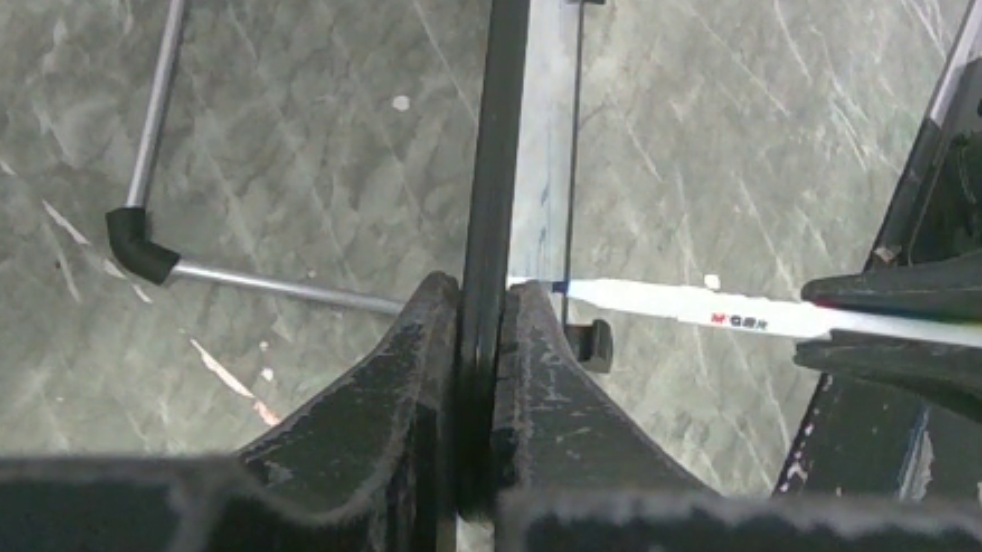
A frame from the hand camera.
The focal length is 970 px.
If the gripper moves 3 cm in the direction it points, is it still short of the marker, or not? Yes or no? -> Yes.
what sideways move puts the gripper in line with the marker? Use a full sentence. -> To line the gripper up with the marker, it needs to move 5.2 cm to the right.
